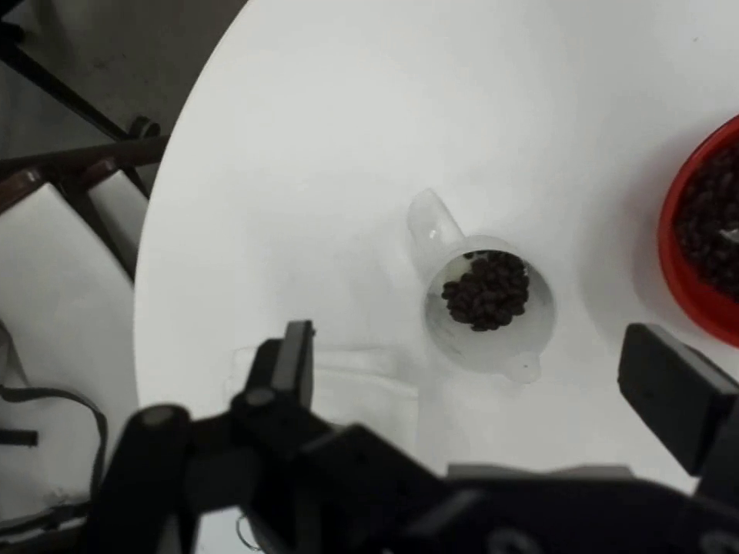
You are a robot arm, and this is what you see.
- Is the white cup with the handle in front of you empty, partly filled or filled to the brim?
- It is partly filled.
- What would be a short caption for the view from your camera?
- Dark beans in a white cup and a red bowl
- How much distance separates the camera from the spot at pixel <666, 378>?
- It's roughly 0.140 m from the lens.
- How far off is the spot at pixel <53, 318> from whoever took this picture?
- Around 0.727 m.
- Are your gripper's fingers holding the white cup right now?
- No, the cup is resting on the table between the fingers, not gripped by them.
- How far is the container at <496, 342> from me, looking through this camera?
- Its depth is about 0.443 m.
